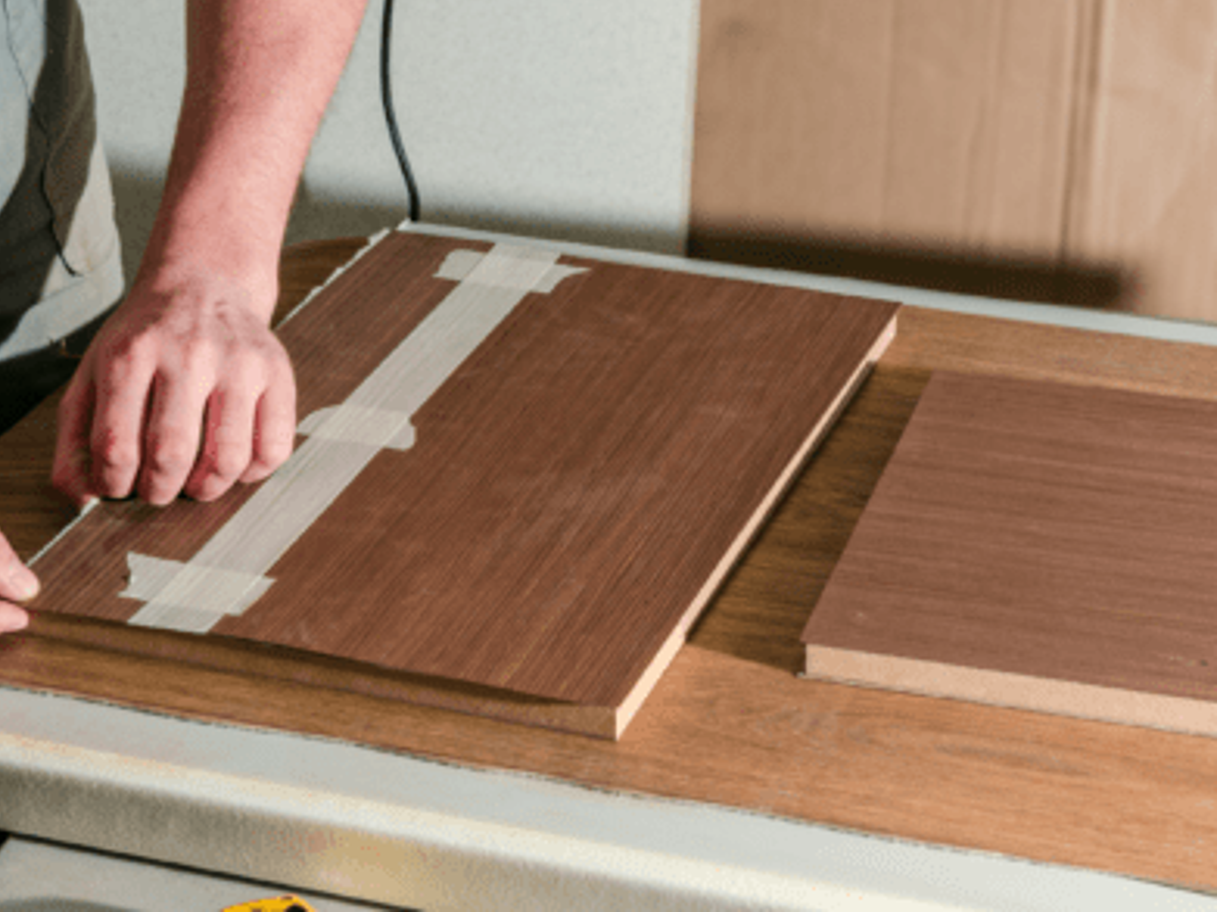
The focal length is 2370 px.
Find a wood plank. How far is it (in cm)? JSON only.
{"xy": [524, 477], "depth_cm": 114.5}
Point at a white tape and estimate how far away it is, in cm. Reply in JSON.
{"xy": [340, 443], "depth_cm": 119.2}
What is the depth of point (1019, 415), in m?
1.194
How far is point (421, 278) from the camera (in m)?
1.365
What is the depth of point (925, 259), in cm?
150.8
